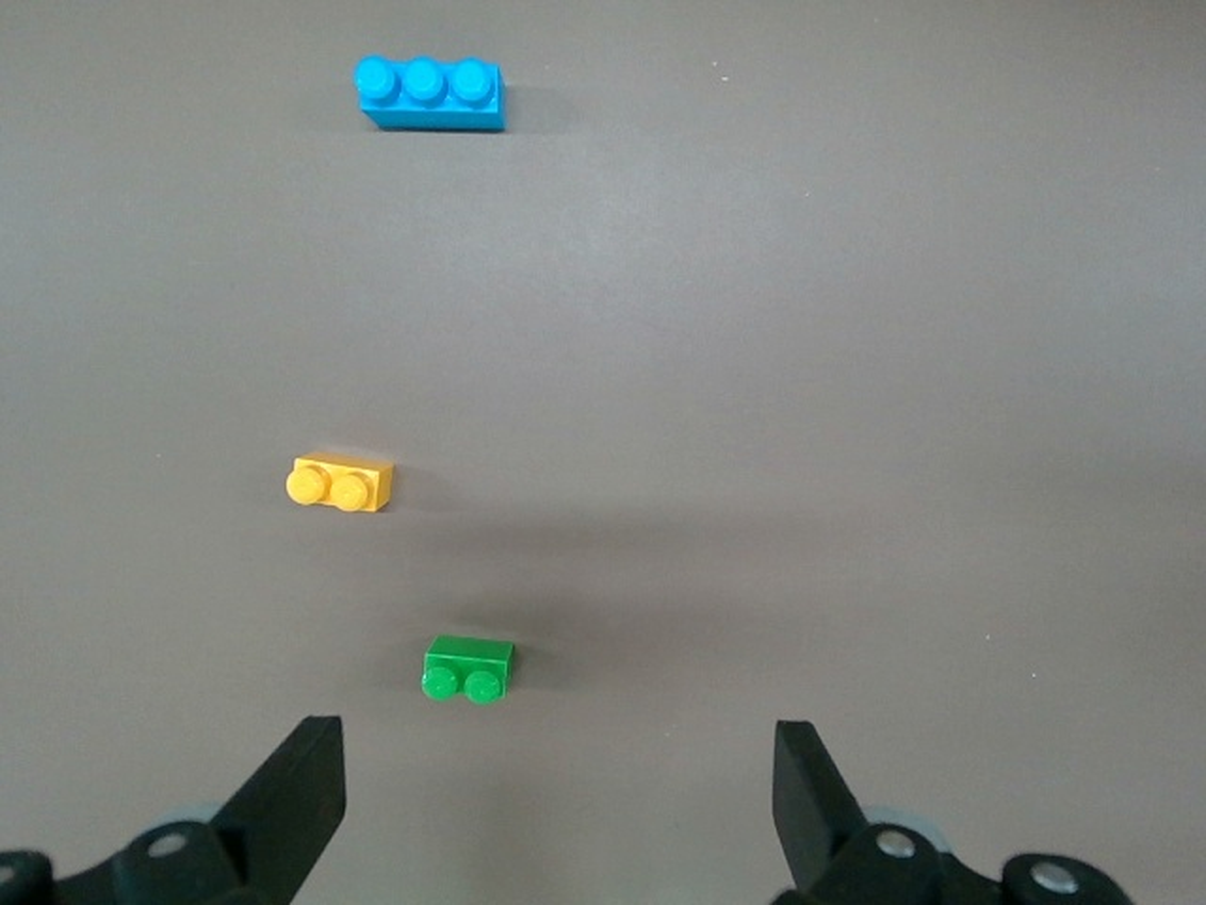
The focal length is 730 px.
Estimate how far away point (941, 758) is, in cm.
61.4
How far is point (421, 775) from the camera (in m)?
0.61
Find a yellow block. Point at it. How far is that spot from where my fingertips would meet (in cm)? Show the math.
Where the fingertips would meet: at (563, 737), depth ≈ 16.4 cm
Yellow block: at (345, 481), depth ≈ 52.2 cm
Ahead = object depth − fingertip depth = 52.2 − 16.4 = 35.8 cm
Right of the fingertips ≈ -17.8 cm
Down from the fingertips ≈ -4.7 cm
Total distance = √(ahead² + right² + down²) = √(35.8² + (-17.8)² + (-4.7)²) = 40.3 cm
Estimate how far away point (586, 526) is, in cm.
57.7
